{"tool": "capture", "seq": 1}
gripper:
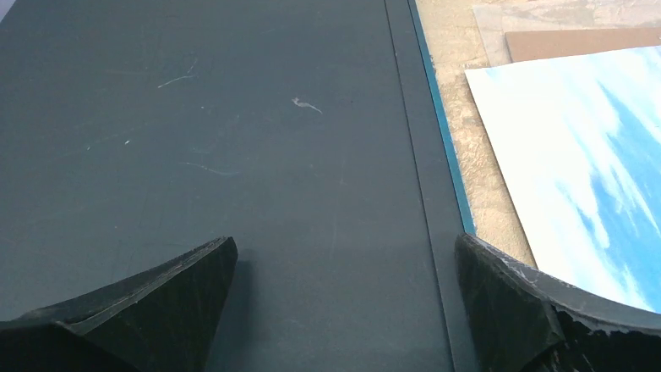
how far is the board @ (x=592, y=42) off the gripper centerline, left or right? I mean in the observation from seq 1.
right: 18.0 cm
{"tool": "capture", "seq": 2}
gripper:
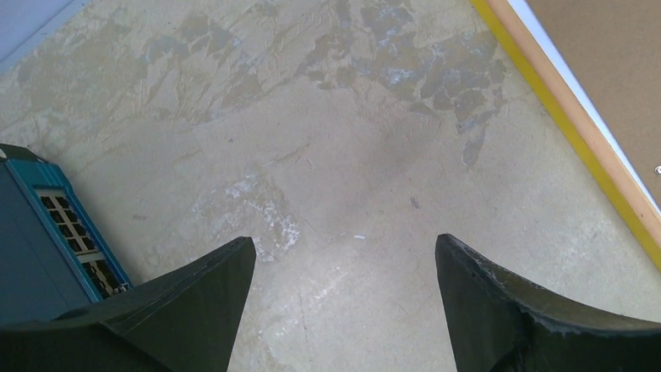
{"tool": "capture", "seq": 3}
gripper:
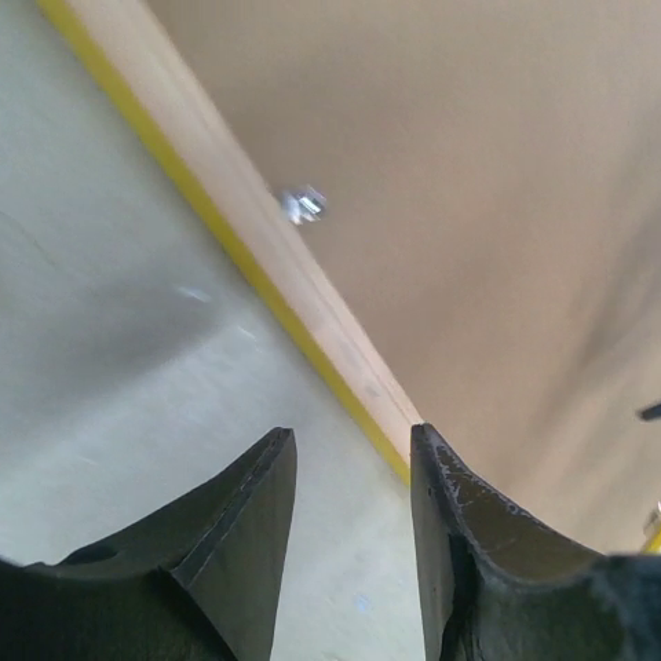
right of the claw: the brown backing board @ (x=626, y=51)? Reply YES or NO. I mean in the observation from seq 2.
YES
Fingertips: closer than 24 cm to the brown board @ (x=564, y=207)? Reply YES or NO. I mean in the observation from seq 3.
YES
